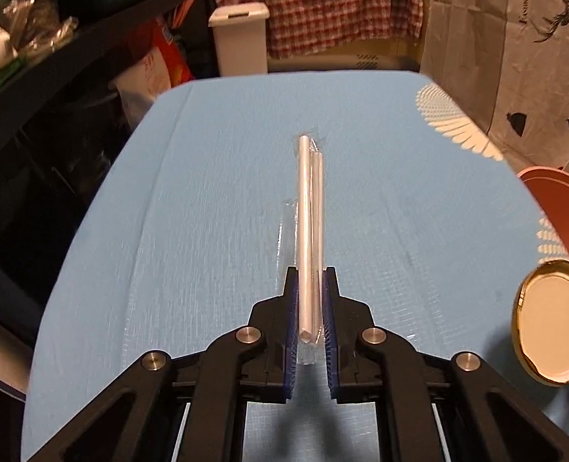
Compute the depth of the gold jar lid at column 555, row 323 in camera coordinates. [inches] 5 inches.
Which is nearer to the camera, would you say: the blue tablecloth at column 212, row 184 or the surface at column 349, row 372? The surface at column 349, row 372.
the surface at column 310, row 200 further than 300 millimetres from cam No.
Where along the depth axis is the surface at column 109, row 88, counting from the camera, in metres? 0.44 metres.
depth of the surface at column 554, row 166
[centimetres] 45 centimetres.
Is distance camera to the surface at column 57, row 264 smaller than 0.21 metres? No.
